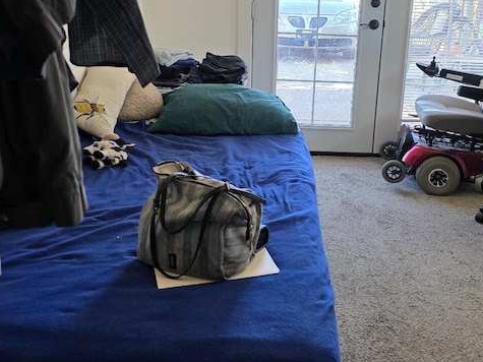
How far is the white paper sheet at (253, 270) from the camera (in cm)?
127.8
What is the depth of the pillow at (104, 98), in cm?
224.6
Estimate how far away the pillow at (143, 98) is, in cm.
244.5
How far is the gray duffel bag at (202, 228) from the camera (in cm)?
125.2
